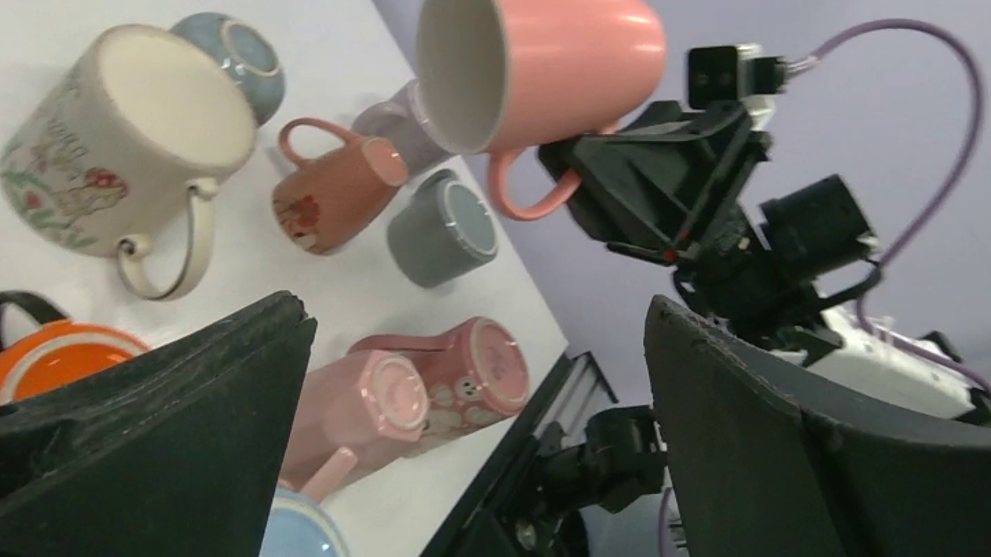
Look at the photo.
Which side, left or right, should the arm veer to avoid clipping the orange mug seen at (71, 349)?
A) right
B) left
A)

If the photo is cropped starting at the lower edge, would the cream mug seen at (127, 147) be removed before the orange mug seen at (71, 349)?
A) no
B) yes
A)

If you index the photo as a matrix with rows counted from the top, does the pink mug seen at (538, 39) sit in a later row than the cream mug seen at (127, 147)?
A) no
B) yes
A)

Left or right: which direction should I push the cream mug seen at (127, 147) to widen its gap from the photo's centre line?
A) left
B) right
A)

A hand reaching in from which edge of the photo is more likely to knock the cream mug seen at (127, 147), left or right?
A) right
B) left
B)

If this photo were rotated 180 degrees, which would then sit nearer the top edge, the orange mug seen at (71, 349) or the pink mug seen at (538, 39)?
A) the orange mug
B) the pink mug
A)

